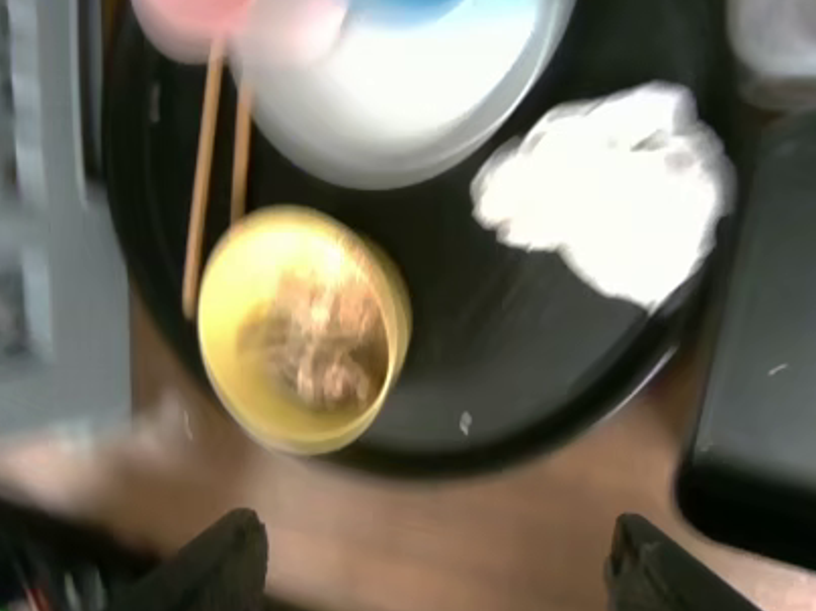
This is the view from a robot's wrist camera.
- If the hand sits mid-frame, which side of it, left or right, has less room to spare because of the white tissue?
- right
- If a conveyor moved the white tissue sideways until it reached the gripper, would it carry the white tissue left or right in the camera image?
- left
